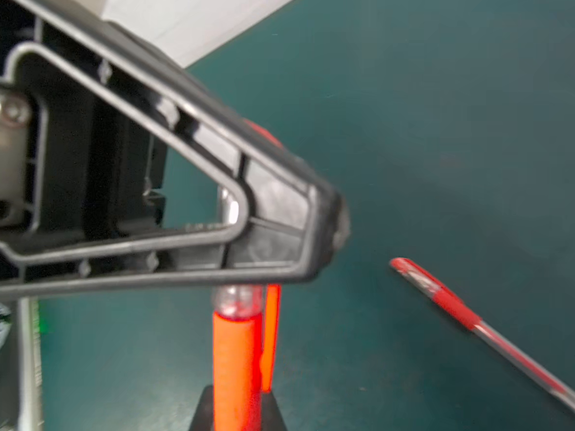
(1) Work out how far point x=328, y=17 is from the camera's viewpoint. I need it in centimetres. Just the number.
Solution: 54.2
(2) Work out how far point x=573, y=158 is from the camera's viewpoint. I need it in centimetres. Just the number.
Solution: 32.1
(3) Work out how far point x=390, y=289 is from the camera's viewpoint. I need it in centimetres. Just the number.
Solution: 27.6
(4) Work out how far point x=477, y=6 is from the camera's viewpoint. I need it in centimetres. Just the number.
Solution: 47.8
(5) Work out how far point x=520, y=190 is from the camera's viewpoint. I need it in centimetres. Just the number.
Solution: 31.1
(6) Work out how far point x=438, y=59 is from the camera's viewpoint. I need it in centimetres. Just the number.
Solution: 42.9
